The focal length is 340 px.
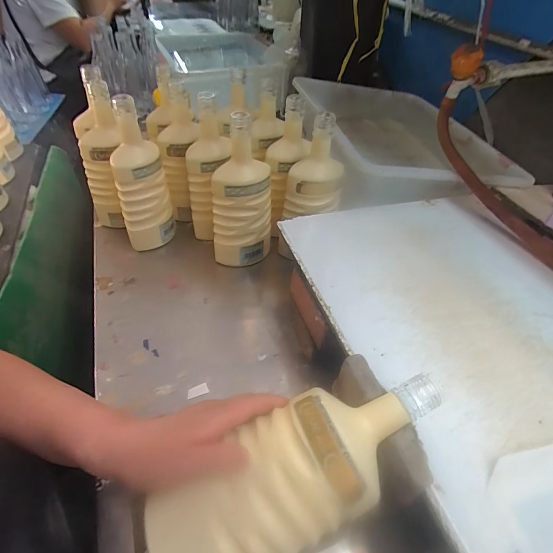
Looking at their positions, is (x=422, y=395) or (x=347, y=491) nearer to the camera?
(x=347, y=491)

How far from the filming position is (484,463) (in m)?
0.299

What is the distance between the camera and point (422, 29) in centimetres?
88.9

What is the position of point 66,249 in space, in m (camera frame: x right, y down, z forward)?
(-0.444, -0.057, 0.721)

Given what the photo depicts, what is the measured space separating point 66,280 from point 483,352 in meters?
0.696

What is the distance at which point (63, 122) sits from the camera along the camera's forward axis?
1248 millimetres

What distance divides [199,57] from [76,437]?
4.134 ft

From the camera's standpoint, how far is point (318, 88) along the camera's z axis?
84.4 centimetres

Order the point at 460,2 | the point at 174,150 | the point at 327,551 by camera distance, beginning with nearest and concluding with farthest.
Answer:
the point at 327,551, the point at 174,150, the point at 460,2

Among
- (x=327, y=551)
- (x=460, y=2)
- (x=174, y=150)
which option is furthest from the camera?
(x=460, y=2)

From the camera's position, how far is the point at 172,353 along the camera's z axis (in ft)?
1.608

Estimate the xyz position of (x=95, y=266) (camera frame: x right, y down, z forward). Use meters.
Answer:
(-0.319, -0.017, 0.602)

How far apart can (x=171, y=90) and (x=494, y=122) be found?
29.83 inches

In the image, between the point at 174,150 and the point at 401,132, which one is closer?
the point at 174,150

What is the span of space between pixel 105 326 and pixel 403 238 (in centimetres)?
47.8

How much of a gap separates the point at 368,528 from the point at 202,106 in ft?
1.941

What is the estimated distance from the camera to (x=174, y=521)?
0.849 ft

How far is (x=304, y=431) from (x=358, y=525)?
16.4 centimetres

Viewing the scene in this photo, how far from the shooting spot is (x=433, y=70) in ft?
3.369

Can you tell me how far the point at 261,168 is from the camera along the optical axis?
53.3 cm

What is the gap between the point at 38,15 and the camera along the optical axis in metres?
1.095

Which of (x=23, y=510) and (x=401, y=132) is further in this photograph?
(x=401, y=132)

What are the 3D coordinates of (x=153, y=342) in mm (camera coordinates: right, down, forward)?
(-182, 97, 504)
